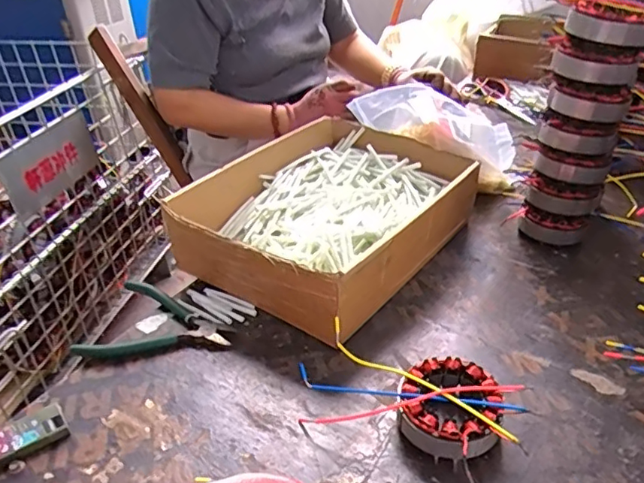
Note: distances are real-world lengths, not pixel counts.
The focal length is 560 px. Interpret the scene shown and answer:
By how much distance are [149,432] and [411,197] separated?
408 millimetres

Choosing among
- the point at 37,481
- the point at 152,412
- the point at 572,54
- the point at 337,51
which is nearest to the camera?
the point at 37,481

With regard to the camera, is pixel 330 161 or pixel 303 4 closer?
pixel 330 161

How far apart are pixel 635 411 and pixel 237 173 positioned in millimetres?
489

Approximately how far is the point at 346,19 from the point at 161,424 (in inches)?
36.89

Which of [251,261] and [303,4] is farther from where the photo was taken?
[303,4]

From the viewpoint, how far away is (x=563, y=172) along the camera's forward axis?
64.8 centimetres

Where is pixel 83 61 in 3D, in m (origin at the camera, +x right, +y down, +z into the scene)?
(-0.555, -0.418, 1.352)

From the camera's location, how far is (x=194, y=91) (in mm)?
1019

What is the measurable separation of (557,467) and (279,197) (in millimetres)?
431

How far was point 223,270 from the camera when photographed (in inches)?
23.63

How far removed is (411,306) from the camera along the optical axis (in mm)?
602

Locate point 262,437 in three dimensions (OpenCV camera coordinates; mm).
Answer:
(-49, 164, 459)

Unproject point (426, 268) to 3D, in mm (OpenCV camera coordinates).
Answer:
(124, 32, 653)

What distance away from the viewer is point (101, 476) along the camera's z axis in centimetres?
43.5

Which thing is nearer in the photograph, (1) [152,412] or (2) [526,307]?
(1) [152,412]

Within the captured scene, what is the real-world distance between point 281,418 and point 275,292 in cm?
12.6

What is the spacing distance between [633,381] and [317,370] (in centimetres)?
29.6

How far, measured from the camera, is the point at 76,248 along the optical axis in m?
1.157

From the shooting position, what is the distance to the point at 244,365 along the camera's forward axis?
530 millimetres

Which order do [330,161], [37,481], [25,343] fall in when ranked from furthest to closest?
[25,343], [330,161], [37,481]

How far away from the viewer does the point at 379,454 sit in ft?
1.458

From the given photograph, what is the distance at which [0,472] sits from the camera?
436mm
